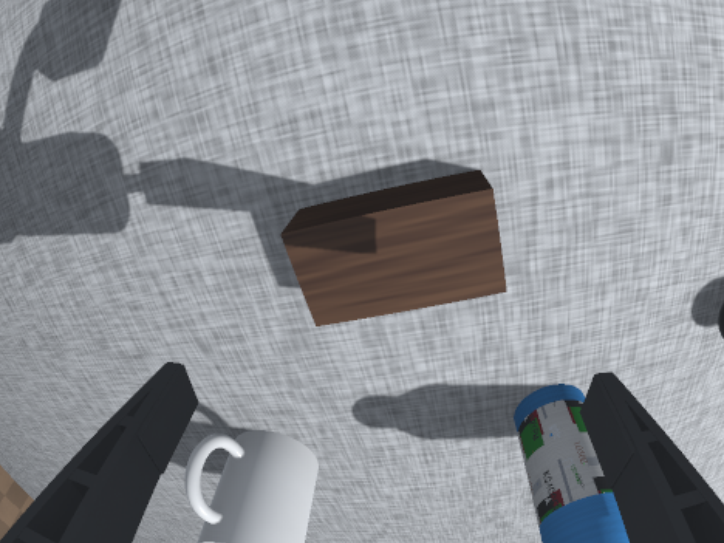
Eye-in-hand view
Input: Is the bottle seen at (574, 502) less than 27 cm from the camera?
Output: Yes
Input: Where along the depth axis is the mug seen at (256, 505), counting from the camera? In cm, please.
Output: Somewhere near 22.7 cm.
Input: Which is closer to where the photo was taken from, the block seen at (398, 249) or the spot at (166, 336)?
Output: Going with the block seen at (398, 249).
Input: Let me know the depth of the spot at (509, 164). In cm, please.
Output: Roughly 17.7 cm from the viewpoint.
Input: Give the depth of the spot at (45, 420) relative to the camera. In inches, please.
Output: Estimated at 13.6 in.
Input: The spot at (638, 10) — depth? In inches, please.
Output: Roughly 5.1 in.
